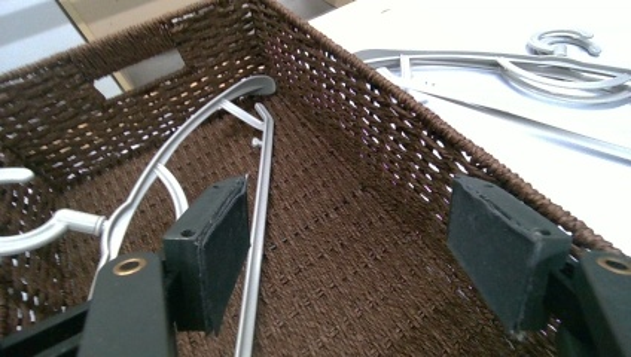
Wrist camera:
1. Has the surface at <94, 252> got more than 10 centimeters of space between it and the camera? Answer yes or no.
Yes.
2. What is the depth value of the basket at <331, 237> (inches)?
10.1 inches.
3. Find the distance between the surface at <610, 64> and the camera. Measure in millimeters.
321 millimeters.
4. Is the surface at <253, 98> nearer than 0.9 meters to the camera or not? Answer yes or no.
Yes.
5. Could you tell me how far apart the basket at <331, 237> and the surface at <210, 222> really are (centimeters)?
18.8 centimeters.
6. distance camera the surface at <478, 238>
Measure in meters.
0.087 meters.
